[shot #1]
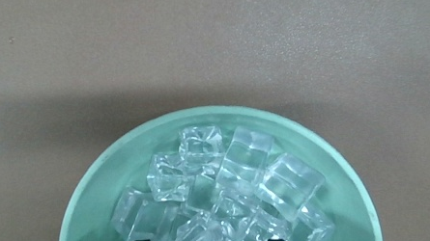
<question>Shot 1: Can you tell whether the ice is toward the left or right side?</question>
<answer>right</answer>
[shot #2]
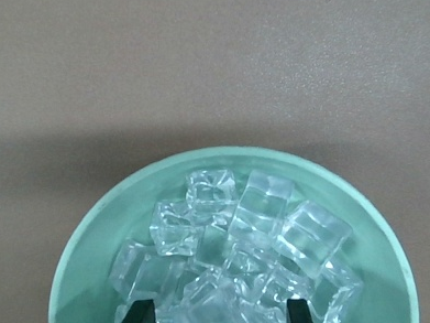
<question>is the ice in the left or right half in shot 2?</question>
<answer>right</answer>
